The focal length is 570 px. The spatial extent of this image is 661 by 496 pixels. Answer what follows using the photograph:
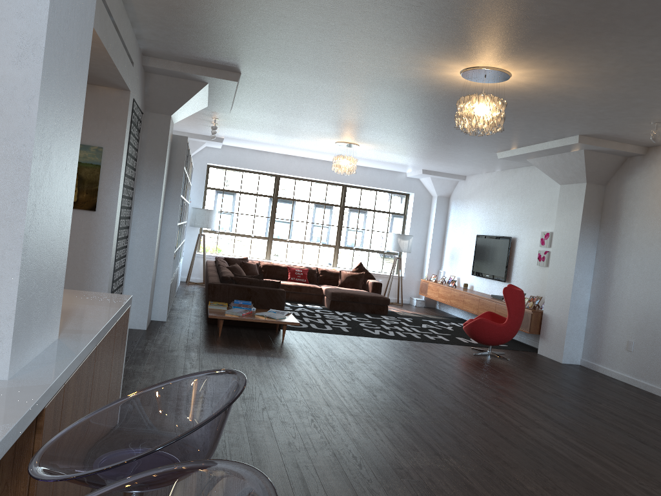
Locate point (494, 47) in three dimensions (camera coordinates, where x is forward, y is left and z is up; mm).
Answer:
(4434, -1272, 1552)

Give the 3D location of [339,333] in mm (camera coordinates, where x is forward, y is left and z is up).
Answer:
(8143, -133, -1217)

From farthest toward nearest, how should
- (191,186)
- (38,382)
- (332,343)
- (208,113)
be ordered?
(191,186)
(208,113)
(332,343)
(38,382)

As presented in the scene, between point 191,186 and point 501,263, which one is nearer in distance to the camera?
point 501,263

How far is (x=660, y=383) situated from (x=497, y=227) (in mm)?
4621

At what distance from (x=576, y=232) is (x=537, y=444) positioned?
446 centimetres

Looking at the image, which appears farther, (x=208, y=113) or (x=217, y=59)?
(x=208, y=113)

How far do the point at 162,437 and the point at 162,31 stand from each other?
4.37 metres

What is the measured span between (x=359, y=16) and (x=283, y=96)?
9.70 feet

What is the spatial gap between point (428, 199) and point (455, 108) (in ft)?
22.5

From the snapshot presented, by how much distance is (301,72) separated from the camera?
5803 mm

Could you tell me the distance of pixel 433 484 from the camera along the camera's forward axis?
3.40 meters

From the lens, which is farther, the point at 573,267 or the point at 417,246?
the point at 417,246

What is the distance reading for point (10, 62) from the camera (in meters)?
1.64

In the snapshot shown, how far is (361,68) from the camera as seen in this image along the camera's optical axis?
213 inches

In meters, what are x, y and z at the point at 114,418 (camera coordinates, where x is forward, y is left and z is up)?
(1.58, 0.59, -0.47)

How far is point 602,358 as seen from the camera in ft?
25.2

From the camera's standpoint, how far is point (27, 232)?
171 cm

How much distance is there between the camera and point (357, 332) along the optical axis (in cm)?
838

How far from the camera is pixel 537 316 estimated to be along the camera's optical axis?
28.3 feet

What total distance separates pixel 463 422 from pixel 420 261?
28.7 feet

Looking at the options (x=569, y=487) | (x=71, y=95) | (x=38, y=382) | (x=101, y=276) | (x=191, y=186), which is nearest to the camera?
(x=38, y=382)

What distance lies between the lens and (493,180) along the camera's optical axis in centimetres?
1117
